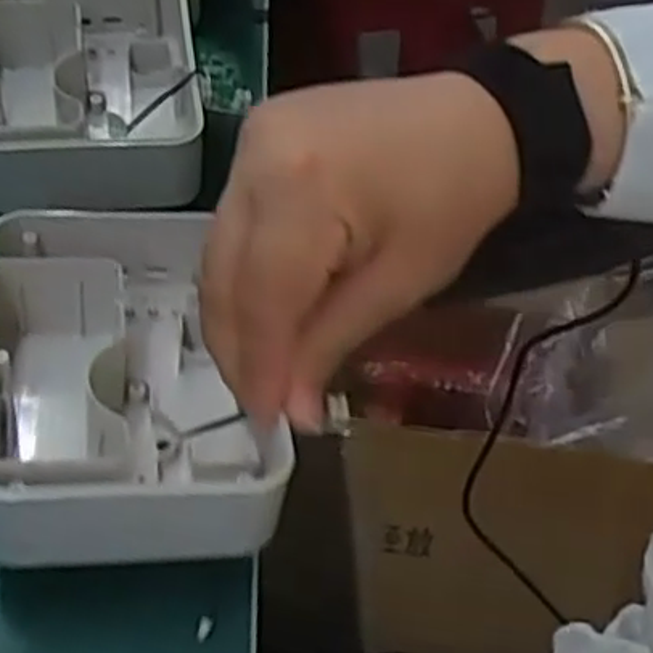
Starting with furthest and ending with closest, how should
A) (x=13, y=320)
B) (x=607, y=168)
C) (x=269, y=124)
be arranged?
(x=13, y=320) > (x=607, y=168) > (x=269, y=124)

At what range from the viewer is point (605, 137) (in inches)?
12.76

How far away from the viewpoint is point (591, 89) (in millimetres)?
322

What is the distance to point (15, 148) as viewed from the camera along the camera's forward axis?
1.331ft

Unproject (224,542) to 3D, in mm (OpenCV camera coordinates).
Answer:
(-33, 70, 324)

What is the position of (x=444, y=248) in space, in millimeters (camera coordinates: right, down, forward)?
(36, -24, 310)

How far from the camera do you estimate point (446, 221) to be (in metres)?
0.306

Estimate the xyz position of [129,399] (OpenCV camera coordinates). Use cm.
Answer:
(-7.0, 2.6, 35.7)

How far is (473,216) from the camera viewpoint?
309mm

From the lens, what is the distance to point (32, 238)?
36.7cm

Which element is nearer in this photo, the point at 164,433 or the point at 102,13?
the point at 164,433

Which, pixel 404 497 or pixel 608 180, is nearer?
pixel 608 180

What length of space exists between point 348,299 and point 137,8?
26.2 cm

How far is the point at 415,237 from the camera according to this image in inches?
11.99

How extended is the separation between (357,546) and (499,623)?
4.37 inches

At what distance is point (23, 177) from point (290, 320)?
0.172 metres

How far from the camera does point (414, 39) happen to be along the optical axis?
1619mm

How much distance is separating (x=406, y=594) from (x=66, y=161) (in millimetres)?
424

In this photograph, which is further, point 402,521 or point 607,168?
point 402,521

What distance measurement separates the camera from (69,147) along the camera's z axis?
0.408 meters

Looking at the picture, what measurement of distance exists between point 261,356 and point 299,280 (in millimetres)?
29

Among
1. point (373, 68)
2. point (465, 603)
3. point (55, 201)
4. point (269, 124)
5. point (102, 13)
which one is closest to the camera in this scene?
point (269, 124)

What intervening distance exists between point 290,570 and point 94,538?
0.411 meters
